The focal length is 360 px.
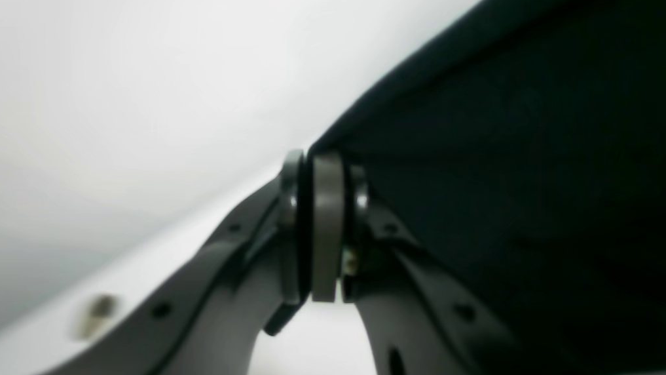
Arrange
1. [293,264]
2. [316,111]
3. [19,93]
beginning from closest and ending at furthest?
[293,264] < [19,93] < [316,111]

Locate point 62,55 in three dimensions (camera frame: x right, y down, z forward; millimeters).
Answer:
(-334, -163, 425)

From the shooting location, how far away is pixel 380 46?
0.582m

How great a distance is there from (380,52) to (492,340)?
23.15 inches

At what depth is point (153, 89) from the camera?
0.490 meters

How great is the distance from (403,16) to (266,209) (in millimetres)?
556

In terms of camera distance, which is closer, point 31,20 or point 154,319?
point 154,319

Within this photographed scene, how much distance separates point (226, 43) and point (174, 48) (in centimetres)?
6.9

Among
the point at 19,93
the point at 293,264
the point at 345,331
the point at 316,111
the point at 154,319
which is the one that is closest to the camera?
the point at 154,319

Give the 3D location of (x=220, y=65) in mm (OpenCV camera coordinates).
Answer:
(-162, -175, 506)

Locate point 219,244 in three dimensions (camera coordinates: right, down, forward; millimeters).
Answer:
(-26, 13, 79)

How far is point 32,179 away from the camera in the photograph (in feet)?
1.615

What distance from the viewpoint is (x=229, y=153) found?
585 millimetres

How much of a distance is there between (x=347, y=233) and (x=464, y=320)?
0.141 ft

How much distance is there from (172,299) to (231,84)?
1.680 feet

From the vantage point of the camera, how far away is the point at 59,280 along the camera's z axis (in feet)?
1.931

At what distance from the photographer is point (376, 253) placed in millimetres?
85

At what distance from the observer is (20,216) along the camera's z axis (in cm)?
51.2

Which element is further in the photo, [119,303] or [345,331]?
[119,303]

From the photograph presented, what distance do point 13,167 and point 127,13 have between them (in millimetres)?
273

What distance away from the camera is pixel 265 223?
8.8 cm

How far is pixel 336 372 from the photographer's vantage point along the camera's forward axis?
0.920ft

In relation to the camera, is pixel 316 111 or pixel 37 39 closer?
pixel 37 39
